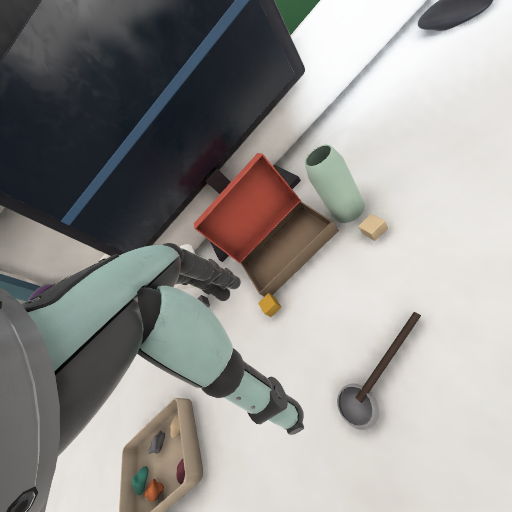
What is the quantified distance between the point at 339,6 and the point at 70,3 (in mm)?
508

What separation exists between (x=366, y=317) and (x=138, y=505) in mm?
489

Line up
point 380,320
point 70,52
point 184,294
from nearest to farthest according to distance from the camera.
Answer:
point 184,294 → point 380,320 → point 70,52

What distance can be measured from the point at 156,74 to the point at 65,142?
19.8 cm

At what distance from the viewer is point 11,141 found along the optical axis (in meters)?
0.361

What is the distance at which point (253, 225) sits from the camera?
1.536ft

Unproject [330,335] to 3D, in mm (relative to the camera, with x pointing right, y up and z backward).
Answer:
(107, -114, -318)

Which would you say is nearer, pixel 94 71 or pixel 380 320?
pixel 380 320

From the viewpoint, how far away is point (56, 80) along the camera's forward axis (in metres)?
0.346

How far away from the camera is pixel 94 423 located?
1.898 feet

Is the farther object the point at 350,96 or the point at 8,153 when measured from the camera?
the point at 350,96

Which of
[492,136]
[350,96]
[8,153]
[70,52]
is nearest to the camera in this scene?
[492,136]

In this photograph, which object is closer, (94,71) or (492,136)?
(492,136)

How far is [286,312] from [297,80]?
0.499m

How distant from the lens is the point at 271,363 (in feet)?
1.160

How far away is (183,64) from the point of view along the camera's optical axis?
1.290ft

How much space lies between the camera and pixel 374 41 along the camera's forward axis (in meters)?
0.548

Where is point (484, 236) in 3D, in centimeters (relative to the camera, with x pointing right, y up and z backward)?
(27.1, 2.3, -26.4)

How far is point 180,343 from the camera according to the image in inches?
2.81

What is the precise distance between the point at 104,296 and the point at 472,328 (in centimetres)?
32.5

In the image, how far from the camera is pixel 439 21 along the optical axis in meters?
0.466

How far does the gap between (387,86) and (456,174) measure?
0.325 meters

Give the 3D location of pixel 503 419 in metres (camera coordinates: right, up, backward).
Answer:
(0.216, -0.143, -0.194)
